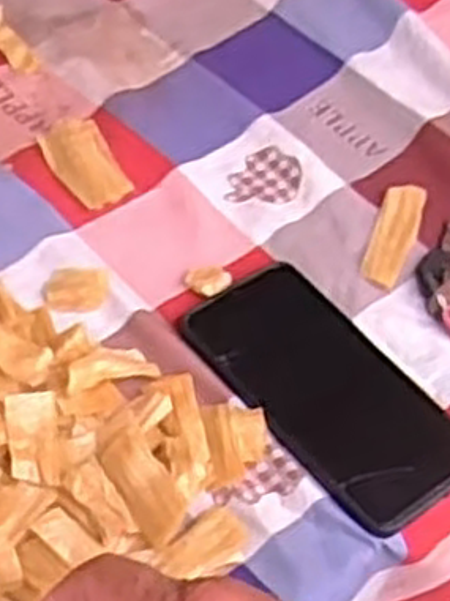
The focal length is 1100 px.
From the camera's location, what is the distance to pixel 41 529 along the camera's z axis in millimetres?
505

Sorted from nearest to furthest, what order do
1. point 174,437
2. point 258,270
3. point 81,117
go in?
point 174,437 < point 258,270 < point 81,117

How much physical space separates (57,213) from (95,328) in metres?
0.09

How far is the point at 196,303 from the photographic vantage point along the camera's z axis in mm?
606

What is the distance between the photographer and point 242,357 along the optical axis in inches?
22.68

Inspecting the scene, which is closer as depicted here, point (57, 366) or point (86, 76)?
point (57, 366)

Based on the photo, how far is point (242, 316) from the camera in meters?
0.59

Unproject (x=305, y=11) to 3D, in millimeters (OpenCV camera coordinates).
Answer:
(54, -191, 755)

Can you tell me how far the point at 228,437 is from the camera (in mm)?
546

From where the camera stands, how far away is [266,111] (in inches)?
27.69

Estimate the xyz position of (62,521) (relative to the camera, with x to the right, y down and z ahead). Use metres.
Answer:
(-0.076, 0.103, 0.508)

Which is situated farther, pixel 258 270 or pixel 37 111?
pixel 37 111

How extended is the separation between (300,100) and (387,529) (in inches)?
11.94

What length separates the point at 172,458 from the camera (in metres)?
0.53

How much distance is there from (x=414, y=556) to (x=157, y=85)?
33.9cm

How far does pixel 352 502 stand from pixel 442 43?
345mm

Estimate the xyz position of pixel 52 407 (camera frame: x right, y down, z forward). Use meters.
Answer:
(-0.085, 0.053, 0.541)

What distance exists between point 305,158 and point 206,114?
2.78 inches

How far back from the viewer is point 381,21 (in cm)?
75.2

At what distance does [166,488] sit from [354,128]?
0.29m

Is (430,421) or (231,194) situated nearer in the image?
(430,421)

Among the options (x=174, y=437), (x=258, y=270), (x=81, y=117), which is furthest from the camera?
(x=81, y=117)

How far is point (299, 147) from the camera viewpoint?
0.68 metres
